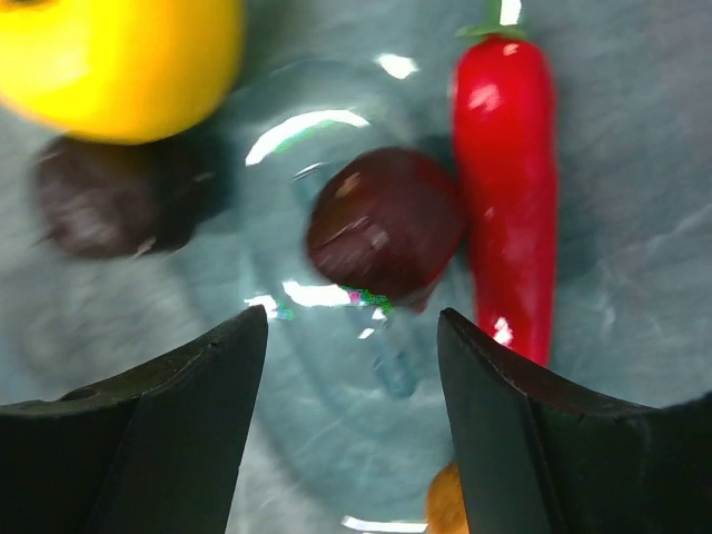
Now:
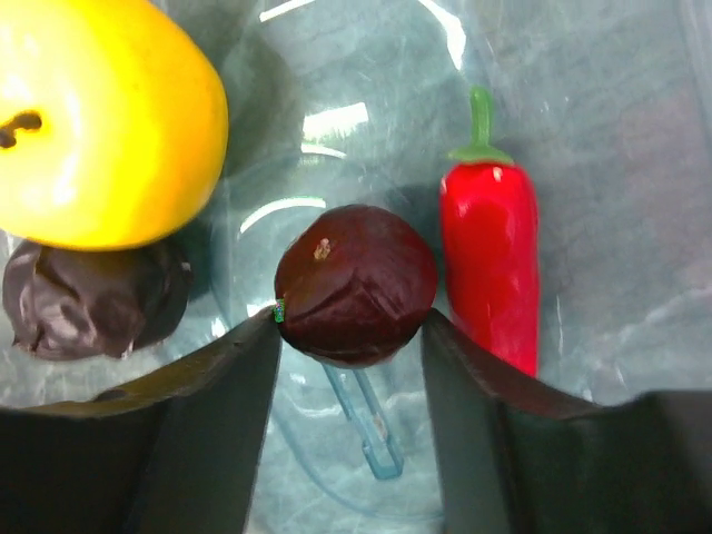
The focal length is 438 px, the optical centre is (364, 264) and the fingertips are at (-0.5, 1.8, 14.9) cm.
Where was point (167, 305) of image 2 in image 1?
[182, 211]
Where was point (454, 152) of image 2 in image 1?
[463, 32]
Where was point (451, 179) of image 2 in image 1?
[460, 66]
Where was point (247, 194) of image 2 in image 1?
[264, 106]
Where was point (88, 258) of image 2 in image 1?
[104, 156]
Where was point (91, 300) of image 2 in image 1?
[109, 197]
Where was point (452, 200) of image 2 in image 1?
[461, 90]
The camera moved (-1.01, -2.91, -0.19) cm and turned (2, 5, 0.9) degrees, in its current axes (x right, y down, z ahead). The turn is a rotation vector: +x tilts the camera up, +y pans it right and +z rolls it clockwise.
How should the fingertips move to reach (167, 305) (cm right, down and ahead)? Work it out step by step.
Same point in image 1: (182, 211)
Lens distortion: small
With the camera's turn undone = (182, 211) rotated by (-2, -5, -0.9) degrees = (135, 228)
Parallax in y = 228 - 305 = -77 px
Pixels from centre = 228 - 264 = -36 px
Depth = (focal length * move down - pixels from centre * move ahead) / parallax = (438 * (-2.91) - (-36) * (-0.19)) / (-77) = (-1274.58 - 6.84) / (-77) = -1281.42 / (-77) = 16.6 cm
Right of the camera = (x - centre x) * depth / focal length = (167 - 364) * 16.6 / 438 = -7.5 cm
Down from the camera = (y - centre y) * depth / focal length = (305 - 264) * 16.6 / 438 = 1.6 cm
Offset = (right, down, depth) - fingertips = (-7.5, 1.6, 16.6) - (-0.5, 1.8, 14.9) = (-7.0, -0.2, 1.7) cm
Is that point where the fingertips would close? no
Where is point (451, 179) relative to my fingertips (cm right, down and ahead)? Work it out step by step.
Same point in image 1: (460, 66)
Lens distortion: small
With the camera's turn undone = (460, 66) rotated by (-2, -5, -0.9) degrees = (417, 86)
Parallax in y = 86 - 179 = -93 px
Pixels from centre = 86 - 264 = -178 px
Depth = (focal length * move down - pixels from centre * move ahead) / parallax = (438 * (-2.91) - (-178) * (-0.19)) / (-93) = (-1274.58 - 33.82) / (-93) = -1308.4 / (-93) = 14.1 cm
Right of the camera = (x - centre x) * depth / focal length = (451 - 364) * 14.1 / 438 = 2.8 cm
Down from the camera = (y - centre y) * depth / focal length = (179 - 264) * 14.1 / 438 = -2.7 cm
Offset = (right, down, depth) - fingertips = (2.8, -2.7, 14.1) - (-0.5, 1.8, 14.9) = (3.3, -4.5, -0.8) cm
Is that point where the fingertips would close? no
